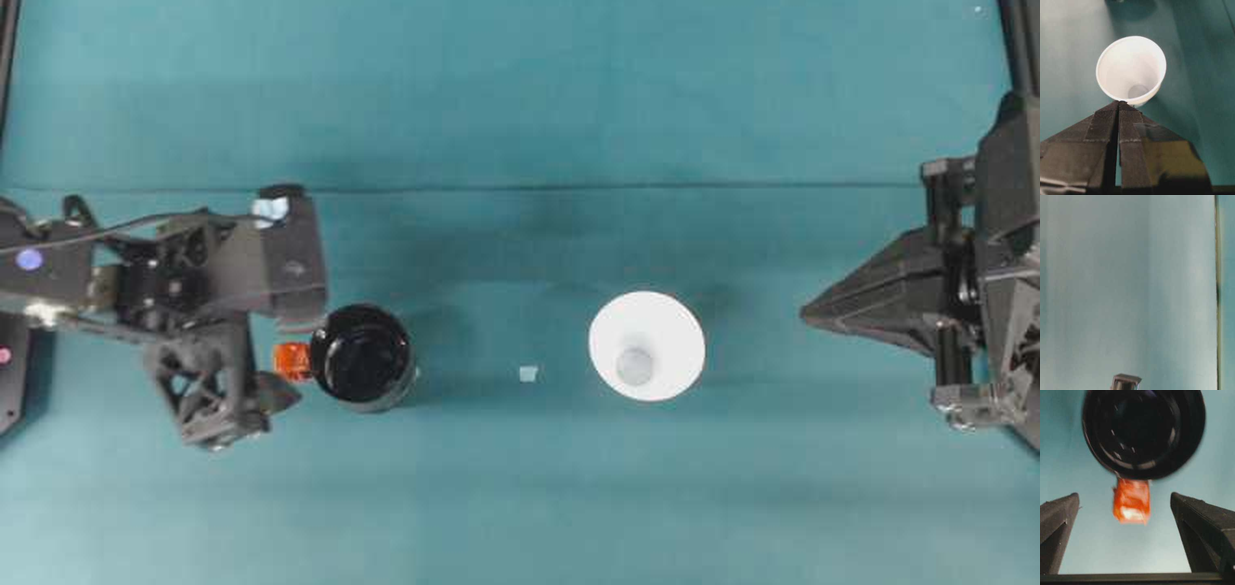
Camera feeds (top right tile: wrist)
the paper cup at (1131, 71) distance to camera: 13.2 inches.
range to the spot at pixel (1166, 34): 15.0 inches.
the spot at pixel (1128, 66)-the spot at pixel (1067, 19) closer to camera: The spot at pixel (1128, 66).
